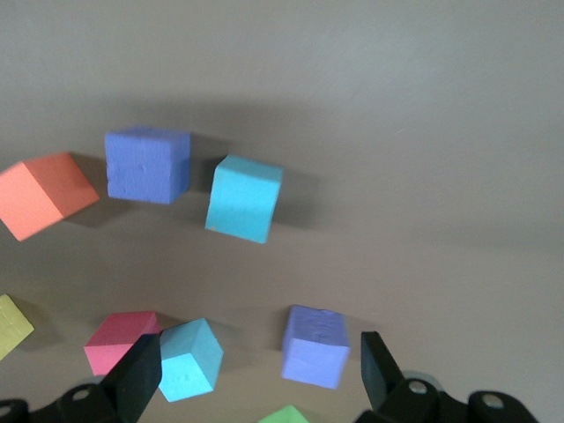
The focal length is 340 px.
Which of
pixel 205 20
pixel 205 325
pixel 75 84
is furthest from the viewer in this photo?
pixel 205 325

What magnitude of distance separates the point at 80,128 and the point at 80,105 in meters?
0.02

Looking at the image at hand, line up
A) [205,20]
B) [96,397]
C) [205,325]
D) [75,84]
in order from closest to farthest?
[96,397]
[205,20]
[75,84]
[205,325]

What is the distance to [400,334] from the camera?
0.41 m

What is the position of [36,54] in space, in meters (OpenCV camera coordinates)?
(-0.235, -0.150, 0.320)

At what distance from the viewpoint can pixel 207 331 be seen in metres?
0.41

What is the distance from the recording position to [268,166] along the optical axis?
0.33 meters

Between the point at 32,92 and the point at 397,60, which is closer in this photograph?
the point at 397,60

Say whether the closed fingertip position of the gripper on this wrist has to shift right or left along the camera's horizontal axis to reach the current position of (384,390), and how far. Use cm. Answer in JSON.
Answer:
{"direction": "right", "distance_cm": 4.5}

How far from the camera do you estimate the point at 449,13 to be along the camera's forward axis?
28.9 cm

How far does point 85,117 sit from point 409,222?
0.35 metres

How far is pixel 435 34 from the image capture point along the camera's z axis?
295 mm

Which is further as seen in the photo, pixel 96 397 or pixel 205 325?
pixel 205 325

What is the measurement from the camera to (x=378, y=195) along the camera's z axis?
1.147 feet

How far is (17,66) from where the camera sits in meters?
0.33

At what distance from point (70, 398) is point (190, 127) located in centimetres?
27.6

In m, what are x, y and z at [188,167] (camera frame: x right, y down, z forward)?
(-0.097, -0.046, 0.346)

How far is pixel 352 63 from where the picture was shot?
1.008 feet

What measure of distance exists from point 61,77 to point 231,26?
0.571 feet

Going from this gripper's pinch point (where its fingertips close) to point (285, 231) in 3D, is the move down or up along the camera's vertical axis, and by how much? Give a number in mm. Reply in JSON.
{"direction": "up", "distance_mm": 40}

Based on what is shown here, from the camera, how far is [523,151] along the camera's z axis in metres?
0.33

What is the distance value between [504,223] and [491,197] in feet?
0.11

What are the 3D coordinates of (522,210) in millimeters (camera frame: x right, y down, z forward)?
(244, -3, 346)

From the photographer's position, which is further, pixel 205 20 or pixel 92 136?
pixel 92 136

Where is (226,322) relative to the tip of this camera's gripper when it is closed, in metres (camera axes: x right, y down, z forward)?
(-0.061, 0.076, 0.256)

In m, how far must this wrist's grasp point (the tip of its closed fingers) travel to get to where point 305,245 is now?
0.21

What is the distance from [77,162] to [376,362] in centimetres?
36.1
